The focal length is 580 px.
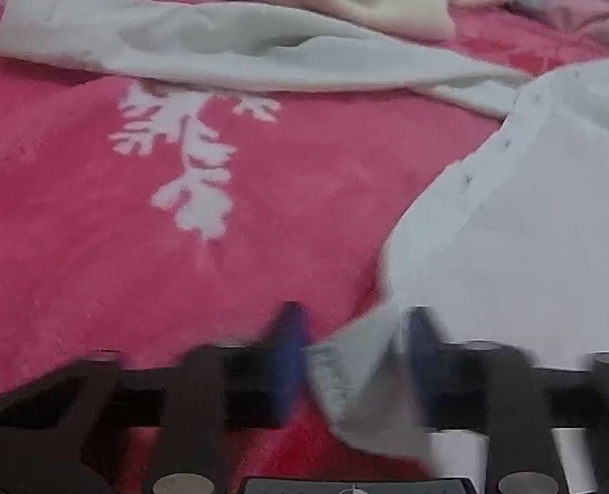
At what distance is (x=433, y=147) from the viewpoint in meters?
0.275

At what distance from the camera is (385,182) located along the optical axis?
0.241 m

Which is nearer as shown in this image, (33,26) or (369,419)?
(369,419)

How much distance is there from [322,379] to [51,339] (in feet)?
0.245

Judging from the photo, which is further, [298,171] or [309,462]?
[298,171]

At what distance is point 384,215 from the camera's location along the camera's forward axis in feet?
0.734

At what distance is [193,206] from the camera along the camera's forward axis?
198 mm

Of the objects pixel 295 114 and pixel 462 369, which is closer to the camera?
pixel 462 369

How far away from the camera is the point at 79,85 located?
8.78 inches

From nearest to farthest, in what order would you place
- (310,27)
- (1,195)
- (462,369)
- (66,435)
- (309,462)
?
(66,435) < (462,369) < (309,462) < (1,195) < (310,27)

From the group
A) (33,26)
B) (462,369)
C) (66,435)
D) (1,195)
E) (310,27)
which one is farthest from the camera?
(310,27)

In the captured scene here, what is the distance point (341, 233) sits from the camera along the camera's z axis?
207mm

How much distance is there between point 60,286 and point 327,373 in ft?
0.265

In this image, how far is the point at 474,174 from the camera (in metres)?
0.258

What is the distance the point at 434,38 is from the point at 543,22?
0.210 meters

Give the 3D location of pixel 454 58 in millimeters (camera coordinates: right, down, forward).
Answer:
(92, -116, 336)

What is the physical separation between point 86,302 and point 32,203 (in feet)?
0.152

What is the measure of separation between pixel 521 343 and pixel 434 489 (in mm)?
134

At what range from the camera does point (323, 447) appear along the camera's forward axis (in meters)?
0.140

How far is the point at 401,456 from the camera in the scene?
136 millimetres

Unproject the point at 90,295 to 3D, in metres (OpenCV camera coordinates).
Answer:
(-0.062, 0.015, 0.161)

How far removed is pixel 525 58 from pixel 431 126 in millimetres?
231

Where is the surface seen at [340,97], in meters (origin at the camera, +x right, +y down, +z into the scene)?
(0.018, -0.078, 0.293)
